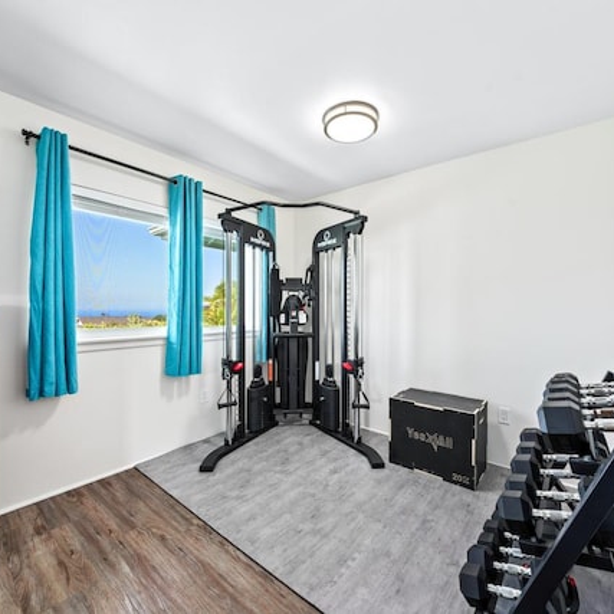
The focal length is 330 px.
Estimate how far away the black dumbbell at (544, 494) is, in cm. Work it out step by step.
Edge pixels: (507, 477), (577, 501)
Actual size ≈ 23.4 cm
Apparent size = √((577 − 507)² + (501 − 477)²) = 74 px
Distance = focal length × actual size / apparent size = 330 × 23.4 / 74 = 104.4 cm
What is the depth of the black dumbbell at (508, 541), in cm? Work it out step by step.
Edge pixels: (482, 527), (534, 555)
Actual size ≈ 18.8 cm
Apparent size = √((534 − 482)² + (555 − 527)²) = 59 px
Distance = focal length × actual size / apparent size = 330 × 18.8 / 59 = 105.2 cm
